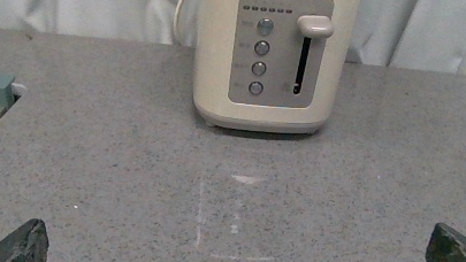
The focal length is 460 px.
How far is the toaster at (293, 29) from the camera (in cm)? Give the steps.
Real size ~ 14.1 cm
Endpoints: (199, 21), (349, 34)
Size in the image = sqrt((349 - 199)**2 + (34 - 21)**2) = 151 px
Distance from the camera = focal length * real size / size in the image = 460 * 14.1 / 151 = 43.0 cm
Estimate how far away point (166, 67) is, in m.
0.65
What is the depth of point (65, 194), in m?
0.40
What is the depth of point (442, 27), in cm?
64.3
